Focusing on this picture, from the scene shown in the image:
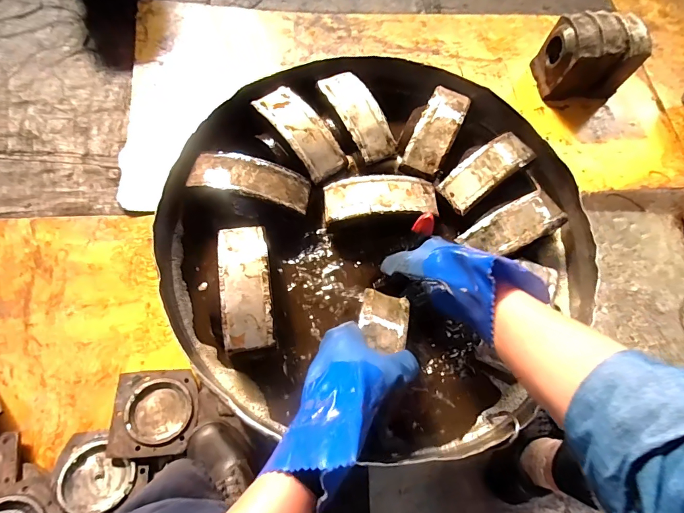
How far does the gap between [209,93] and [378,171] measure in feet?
2.445

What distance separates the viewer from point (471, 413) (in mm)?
489

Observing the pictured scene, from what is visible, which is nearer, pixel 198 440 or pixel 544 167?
pixel 544 167

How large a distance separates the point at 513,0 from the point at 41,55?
148.4 cm

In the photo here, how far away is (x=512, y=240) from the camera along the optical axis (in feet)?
1.692

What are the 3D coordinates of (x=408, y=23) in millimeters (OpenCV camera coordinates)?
(209, -736, 1223)

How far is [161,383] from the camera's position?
77.9 cm

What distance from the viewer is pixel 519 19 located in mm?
1254

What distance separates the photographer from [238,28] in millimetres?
1164

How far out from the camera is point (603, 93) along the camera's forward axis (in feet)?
3.564

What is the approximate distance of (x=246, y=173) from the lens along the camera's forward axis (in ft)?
1.701

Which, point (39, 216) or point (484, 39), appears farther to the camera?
point (484, 39)

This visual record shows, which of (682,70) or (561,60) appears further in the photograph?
(682,70)

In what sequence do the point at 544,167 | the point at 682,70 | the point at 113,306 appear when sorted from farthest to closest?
the point at 682,70 → the point at 113,306 → the point at 544,167

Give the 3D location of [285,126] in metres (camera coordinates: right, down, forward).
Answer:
(-0.080, -0.183, 0.548)

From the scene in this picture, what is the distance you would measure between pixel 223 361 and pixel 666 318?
0.952 meters

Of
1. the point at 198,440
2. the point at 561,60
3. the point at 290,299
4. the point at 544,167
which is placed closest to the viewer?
the point at 290,299

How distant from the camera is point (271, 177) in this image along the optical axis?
52.8cm

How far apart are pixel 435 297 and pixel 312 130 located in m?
0.292

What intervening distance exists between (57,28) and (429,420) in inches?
58.00

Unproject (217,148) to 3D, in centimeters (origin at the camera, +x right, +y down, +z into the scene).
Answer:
(-17.7, -15.4, 55.2)

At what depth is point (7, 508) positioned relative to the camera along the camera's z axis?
25.19 inches

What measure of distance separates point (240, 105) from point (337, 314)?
33.3 cm
